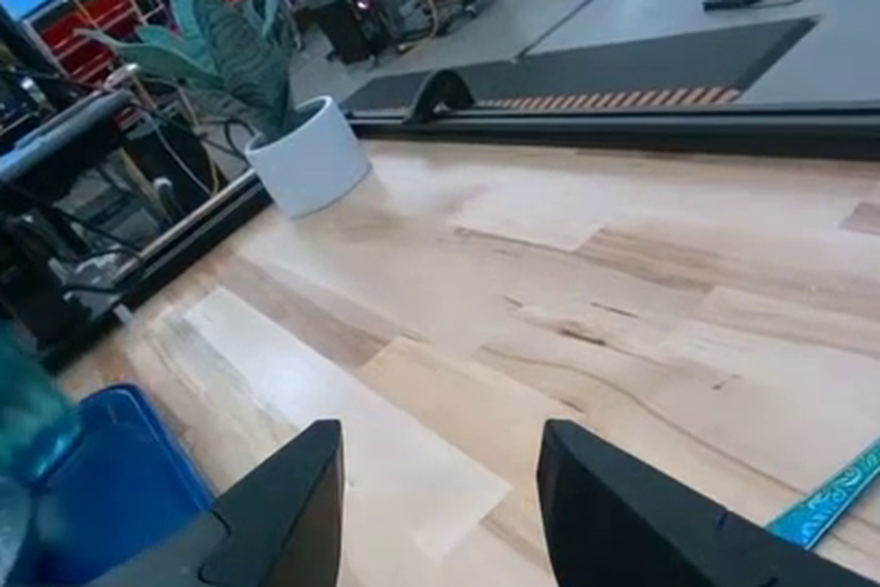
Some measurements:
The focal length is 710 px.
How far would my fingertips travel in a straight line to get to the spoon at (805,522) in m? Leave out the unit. 0.167
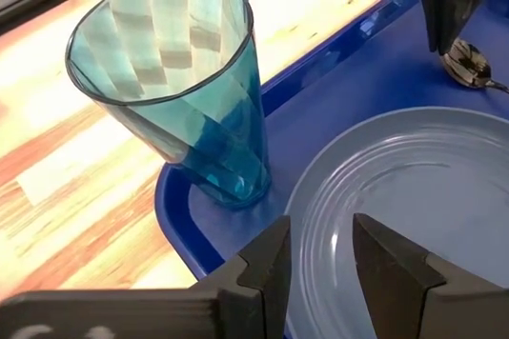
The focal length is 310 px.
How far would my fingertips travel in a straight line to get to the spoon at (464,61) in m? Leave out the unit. 0.295
